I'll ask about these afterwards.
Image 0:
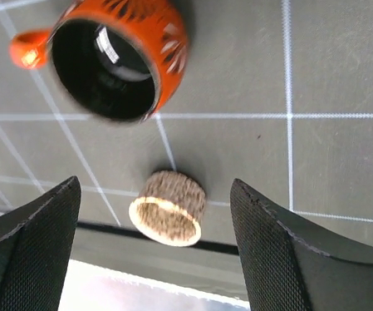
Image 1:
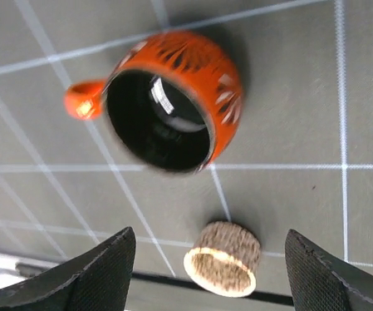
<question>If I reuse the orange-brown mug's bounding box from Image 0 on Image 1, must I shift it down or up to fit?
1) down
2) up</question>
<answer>1</answer>
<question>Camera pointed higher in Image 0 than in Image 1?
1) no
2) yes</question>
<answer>1</answer>
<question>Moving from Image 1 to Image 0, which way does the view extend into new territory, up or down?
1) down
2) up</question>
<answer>1</answer>
